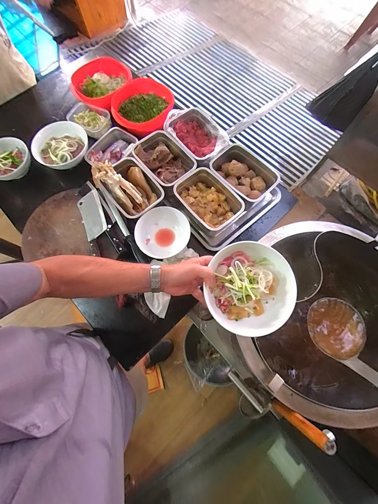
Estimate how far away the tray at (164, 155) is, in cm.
77.3
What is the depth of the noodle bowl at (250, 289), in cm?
47.2
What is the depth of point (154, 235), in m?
0.69
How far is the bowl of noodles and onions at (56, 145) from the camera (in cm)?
79.0
